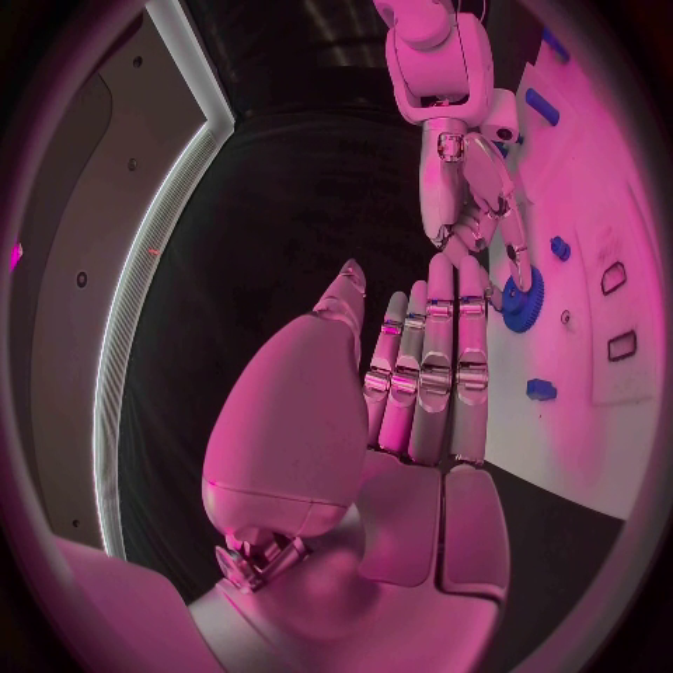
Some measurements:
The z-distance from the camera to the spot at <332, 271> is 0.617 meters.
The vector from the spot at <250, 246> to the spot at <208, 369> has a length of 0.423 meters.
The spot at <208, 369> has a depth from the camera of 0.626 meters.
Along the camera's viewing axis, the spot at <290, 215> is 0.675 meters out.
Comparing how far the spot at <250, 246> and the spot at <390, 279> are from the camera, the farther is the spot at <250, 246>.
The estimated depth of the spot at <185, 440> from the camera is 0.588 meters.
